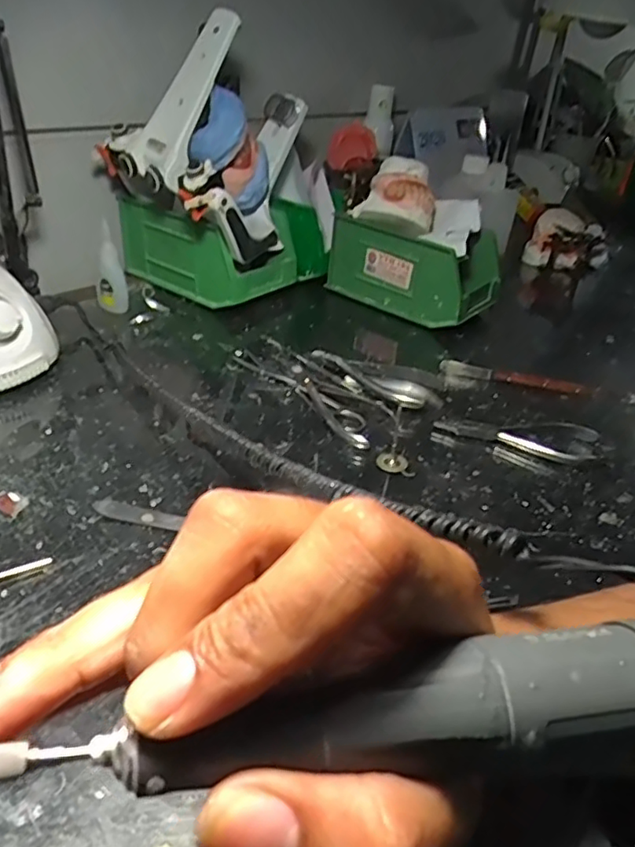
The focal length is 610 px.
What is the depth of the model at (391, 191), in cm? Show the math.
Endpoints: (355, 206), (430, 231)
True size ≈ 8.2 cm
Size in pixels = √((430 − 355)² + (231 − 206)²) = 79 px
Distance from the camera = focal length × true size / size in pixels = 610 × 8.2 / 79 = 63.3 cm
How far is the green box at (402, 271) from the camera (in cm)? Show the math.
Endpoints: (328, 265), (499, 284)
True size ≈ 18.9 cm
Size in pixels = √((499 − 328)² + (284 − 265)²) = 172 px
Distance from the camera = focal length × true size / size in pixels = 610 × 18.9 / 172 = 67.0 cm
